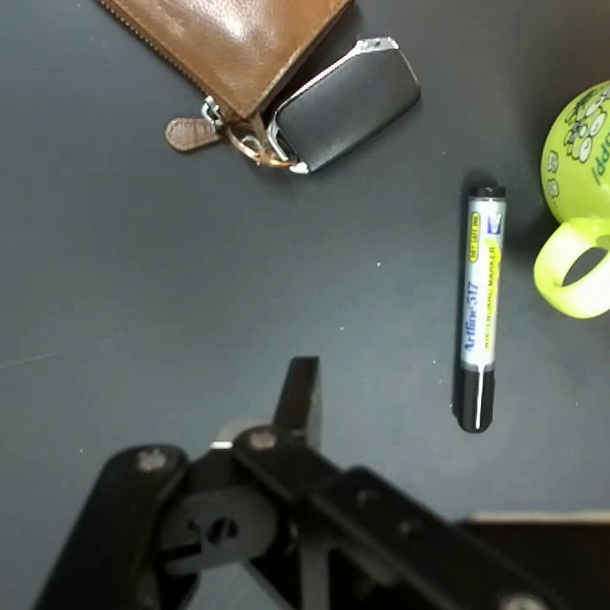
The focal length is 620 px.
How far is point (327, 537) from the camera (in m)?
0.091
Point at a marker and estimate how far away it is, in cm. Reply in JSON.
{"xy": [486, 208], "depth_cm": 29.7}
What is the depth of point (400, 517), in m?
0.087
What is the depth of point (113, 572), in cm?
8.3
